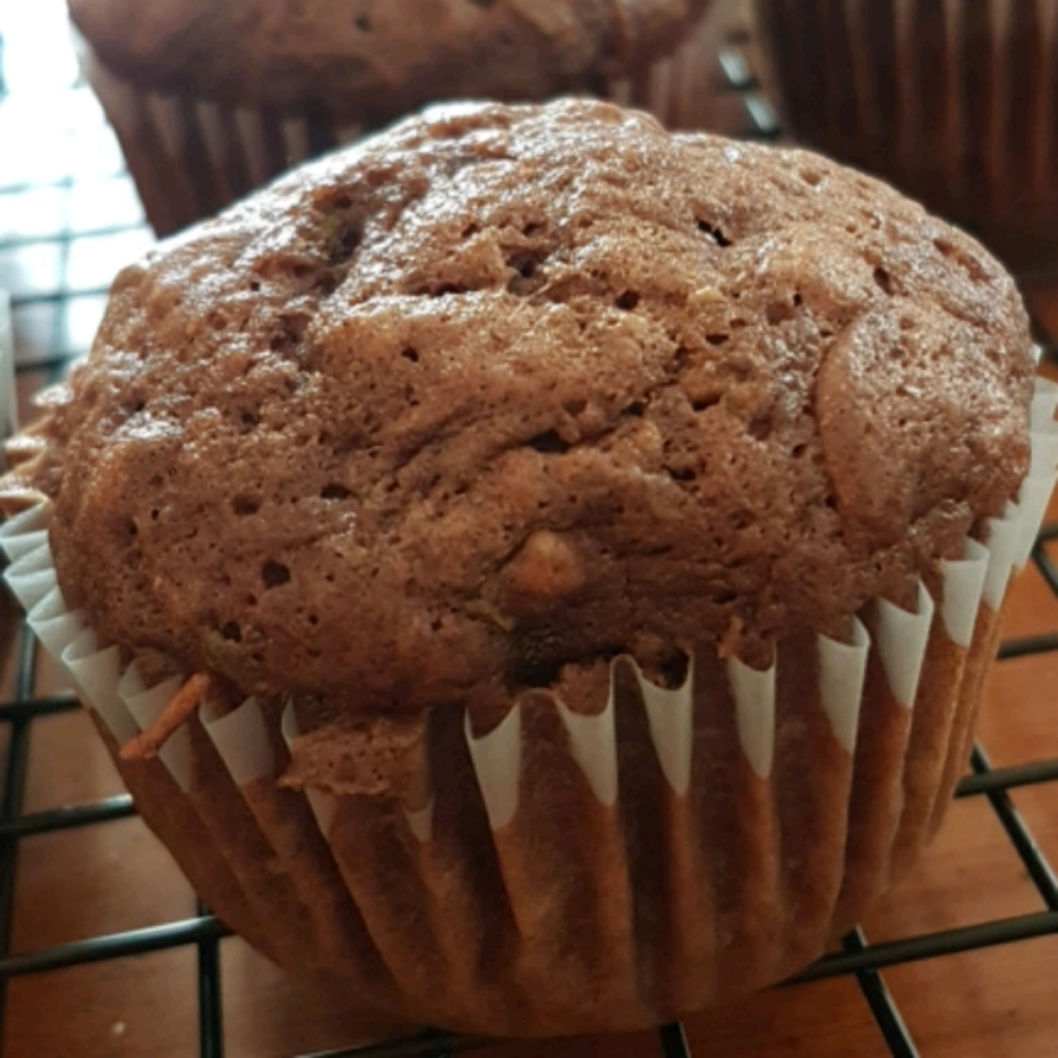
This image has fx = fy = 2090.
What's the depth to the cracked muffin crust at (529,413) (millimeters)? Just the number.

141

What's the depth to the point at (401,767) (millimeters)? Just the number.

139

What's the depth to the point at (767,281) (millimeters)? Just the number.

146

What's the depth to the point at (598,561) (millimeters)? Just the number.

139

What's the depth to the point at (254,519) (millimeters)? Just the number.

142

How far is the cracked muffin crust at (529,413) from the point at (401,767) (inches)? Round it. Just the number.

1

